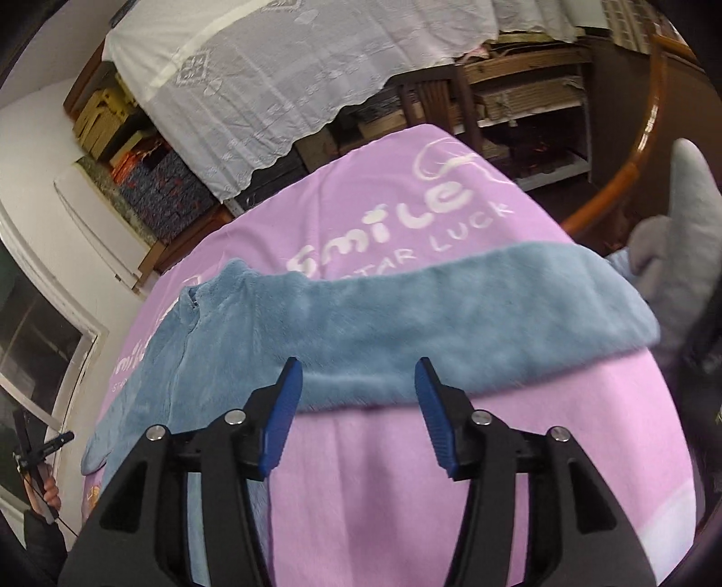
Which has the larger distance to the camera, pixel (x=520, y=158) or pixel (x=260, y=408)?
A) pixel (x=260, y=408)
B) pixel (x=520, y=158)
B
Which has the larger distance to the camera, pixel (x=252, y=194) or pixel (x=440, y=386)?
A) pixel (x=252, y=194)
B) pixel (x=440, y=386)
A
Which has the larger distance to the camera, pixel (x=468, y=217) or pixel (x=251, y=219)?
A) pixel (x=468, y=217)
B) pixel (x=251, y=219)
B
Depth of pixel (x=329, y=223) from the viewer?
A) 37.3 cm
B) 77.1 cm
A
Let me check the distance from pixel (x=252, y=194) to pixel (x=251, y=219).
A) 49.1 cm
B) 78.0 cm
C) 124.0 cm
B
